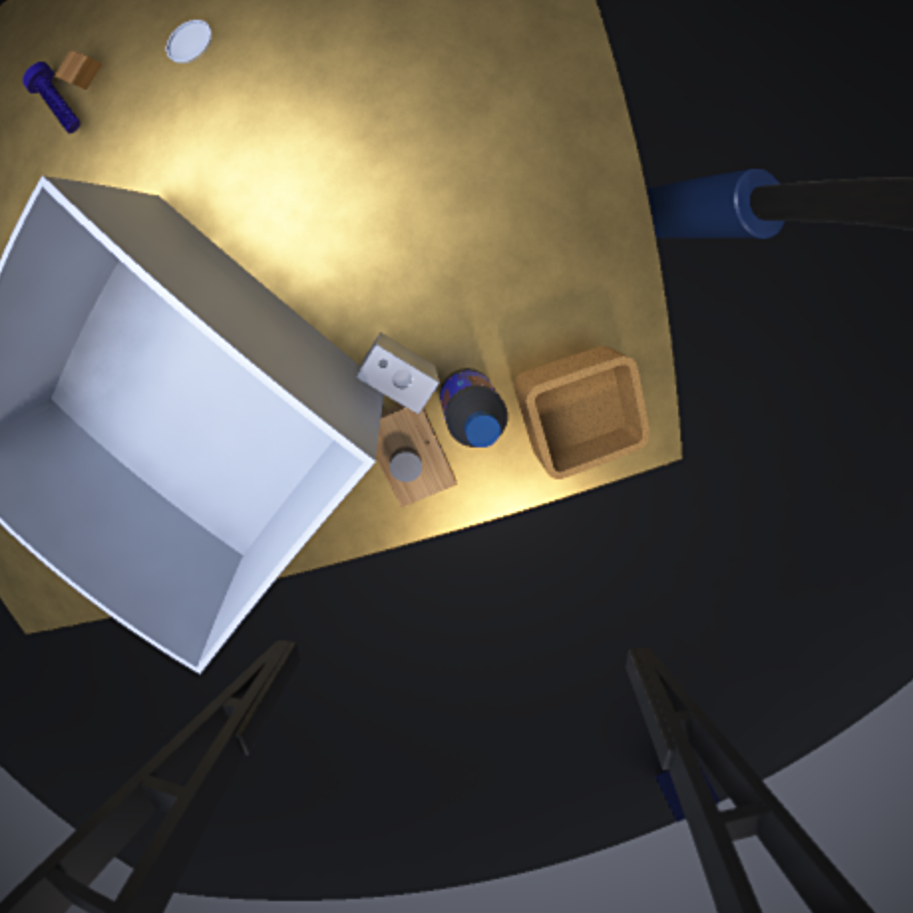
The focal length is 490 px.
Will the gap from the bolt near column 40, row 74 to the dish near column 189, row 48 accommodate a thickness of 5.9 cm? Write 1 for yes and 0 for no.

1

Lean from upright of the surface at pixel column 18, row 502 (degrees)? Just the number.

0

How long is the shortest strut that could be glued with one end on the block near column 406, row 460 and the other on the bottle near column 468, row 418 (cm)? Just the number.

1.9

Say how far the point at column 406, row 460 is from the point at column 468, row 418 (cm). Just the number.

11.5

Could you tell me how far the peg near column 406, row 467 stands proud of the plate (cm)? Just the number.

1.7

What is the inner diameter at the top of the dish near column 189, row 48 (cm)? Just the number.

5.1

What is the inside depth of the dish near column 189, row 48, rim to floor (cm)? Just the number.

0.6

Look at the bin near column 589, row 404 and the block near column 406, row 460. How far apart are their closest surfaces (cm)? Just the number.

9.6

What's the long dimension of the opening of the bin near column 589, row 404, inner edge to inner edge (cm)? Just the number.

10.8

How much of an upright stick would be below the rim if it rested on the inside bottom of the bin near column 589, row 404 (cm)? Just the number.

5.0

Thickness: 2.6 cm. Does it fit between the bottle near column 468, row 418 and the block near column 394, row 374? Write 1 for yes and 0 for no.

0

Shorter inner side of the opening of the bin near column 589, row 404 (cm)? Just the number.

9.4

